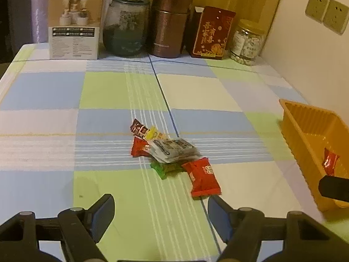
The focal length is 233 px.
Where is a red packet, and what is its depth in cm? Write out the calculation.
Location: (204, 177)
Opposite edges: (191, 182), (214, 174)
Span in pixels = √((214 − 191)² + (182 − 174)²) = 24 px
Real span ≈ 3.5 cm
Distance from the camera = focal length × real span ÷ span in pixels = 233 × 3.5 ÷ 24 = 34.0 cm
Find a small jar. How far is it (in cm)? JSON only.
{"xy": [247, 41], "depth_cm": 66.8}
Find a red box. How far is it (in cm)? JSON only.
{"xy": [211, 31], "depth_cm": 62.5}
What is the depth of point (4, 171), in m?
0.292
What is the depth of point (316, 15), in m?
0.524
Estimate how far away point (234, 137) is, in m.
0.441
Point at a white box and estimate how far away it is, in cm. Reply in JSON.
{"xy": [76, 26], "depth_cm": 49.7}
